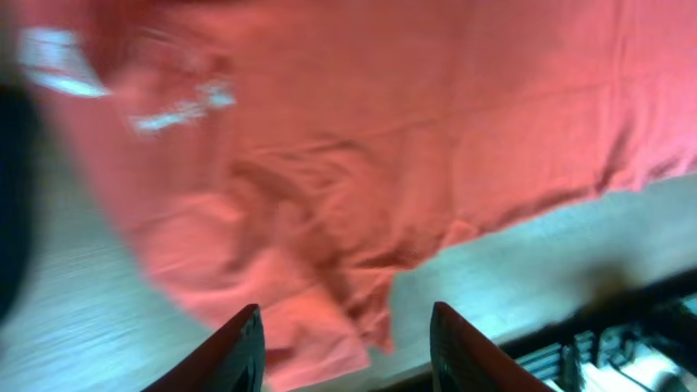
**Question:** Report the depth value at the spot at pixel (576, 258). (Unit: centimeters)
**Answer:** 40

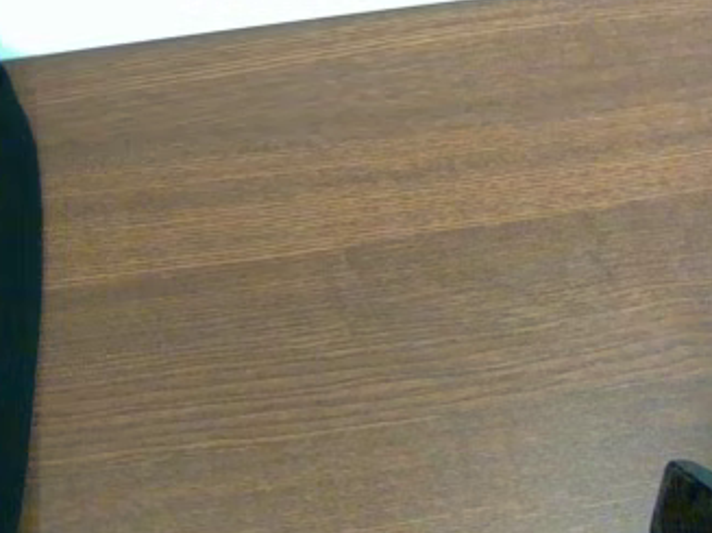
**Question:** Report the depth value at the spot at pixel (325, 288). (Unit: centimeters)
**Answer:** 42

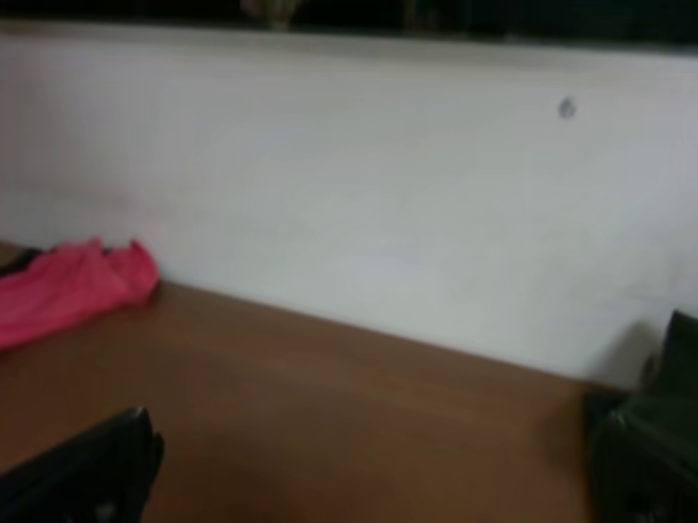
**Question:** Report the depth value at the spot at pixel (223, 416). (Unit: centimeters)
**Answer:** 53

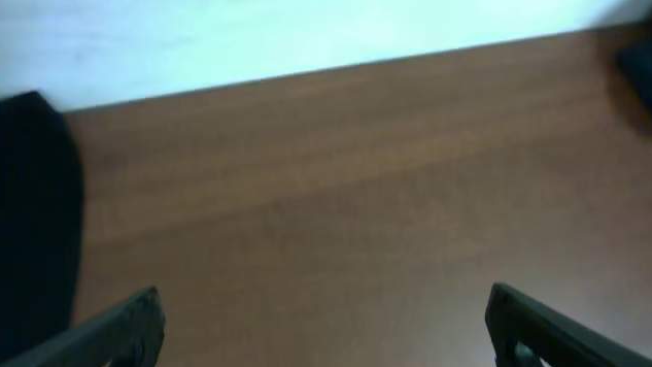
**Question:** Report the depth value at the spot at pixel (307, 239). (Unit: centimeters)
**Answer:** 33

